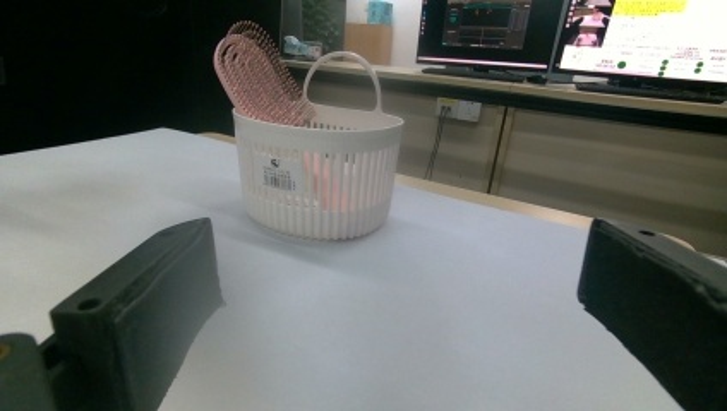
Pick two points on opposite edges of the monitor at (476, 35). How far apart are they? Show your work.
Actual span ≈ 59.6 cm
Edges: (419, 35), (556, 35)
Span in pixels = 556 − 419 = 137 px
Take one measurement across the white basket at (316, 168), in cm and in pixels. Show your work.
Actual span ≈ 14.2 cm
Edges: (240, 157), (400, 137)
Span in pixels = √((400 − 240)² + (157 − 137)²) = 161 px
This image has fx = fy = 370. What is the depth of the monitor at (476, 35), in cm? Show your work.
Depth = focal length × actual span / span in pixels = 370 × 59.6 / 137 = 161.0 cm
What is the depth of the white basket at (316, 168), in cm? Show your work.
Depth = focal length × actual span / span in pixels = 370 × 14.2 / 161 = 32.6 cm
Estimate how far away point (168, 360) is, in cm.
6.8
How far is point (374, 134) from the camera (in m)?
0.30
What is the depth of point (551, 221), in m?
0.40
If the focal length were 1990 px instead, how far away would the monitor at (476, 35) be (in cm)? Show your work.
Depth = focal length × actual span / span in pixels = 1990 × 59.6 / 137 = 865.7 cm
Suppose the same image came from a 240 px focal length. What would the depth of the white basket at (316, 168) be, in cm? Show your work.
Depth = focal length × actual span / span in pixels = 240 × 14.2 / 161 = 21.2 cm
